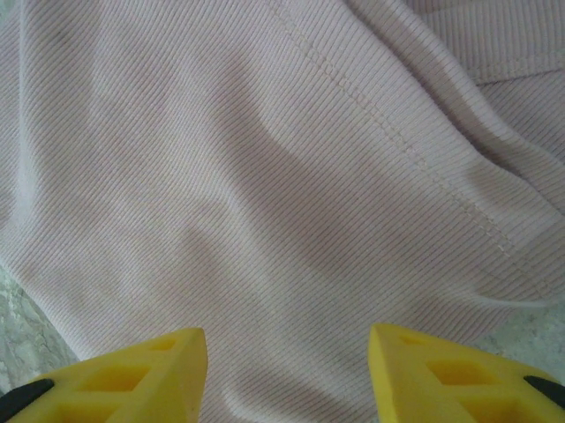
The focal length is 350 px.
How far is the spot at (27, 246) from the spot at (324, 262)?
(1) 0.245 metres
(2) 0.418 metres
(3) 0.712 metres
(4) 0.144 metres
4
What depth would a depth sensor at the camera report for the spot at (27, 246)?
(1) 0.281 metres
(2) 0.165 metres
2
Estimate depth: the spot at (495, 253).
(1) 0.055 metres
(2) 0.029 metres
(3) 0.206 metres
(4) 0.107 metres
4
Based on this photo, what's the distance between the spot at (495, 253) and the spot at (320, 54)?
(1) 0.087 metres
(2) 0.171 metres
1
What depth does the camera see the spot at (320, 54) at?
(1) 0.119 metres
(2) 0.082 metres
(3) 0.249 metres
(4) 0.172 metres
1
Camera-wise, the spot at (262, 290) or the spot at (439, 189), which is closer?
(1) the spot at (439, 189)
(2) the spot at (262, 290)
1
